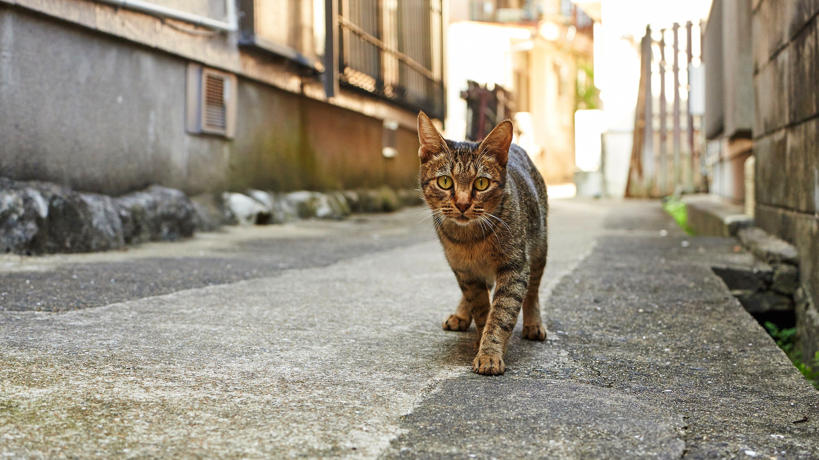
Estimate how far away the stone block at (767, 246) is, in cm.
424.2
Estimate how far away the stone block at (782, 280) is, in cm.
386.1
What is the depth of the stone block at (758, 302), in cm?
394.3
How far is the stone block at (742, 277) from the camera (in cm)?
403.1
